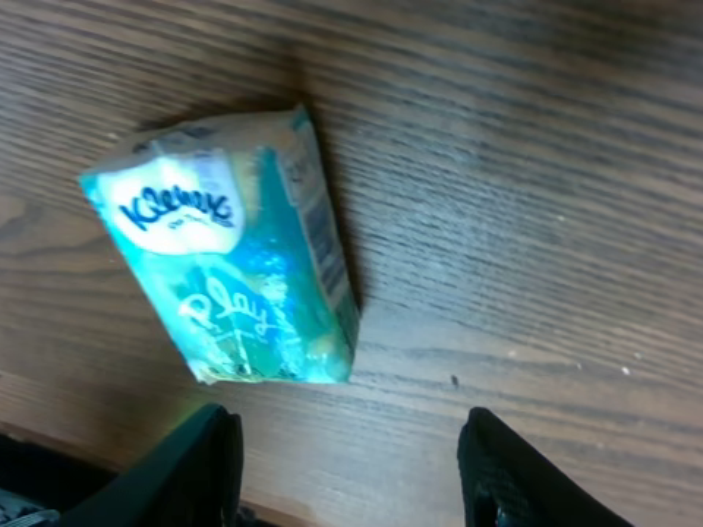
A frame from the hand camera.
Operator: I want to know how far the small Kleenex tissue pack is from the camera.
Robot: approx. 10 centimetres
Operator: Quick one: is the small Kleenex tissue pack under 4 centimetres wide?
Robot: nope
